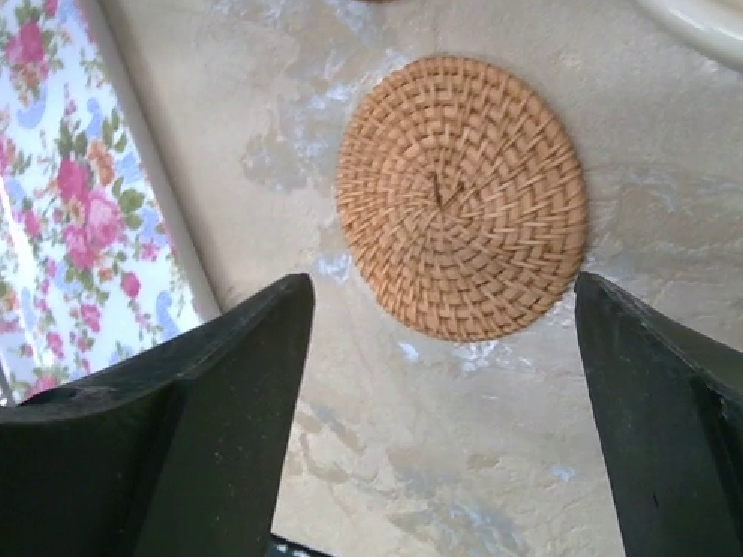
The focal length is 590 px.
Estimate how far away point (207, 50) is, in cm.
25.9
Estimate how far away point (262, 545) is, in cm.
11.3
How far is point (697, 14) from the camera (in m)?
0.145
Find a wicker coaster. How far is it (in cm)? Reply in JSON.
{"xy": [462, 196], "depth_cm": 20.2}
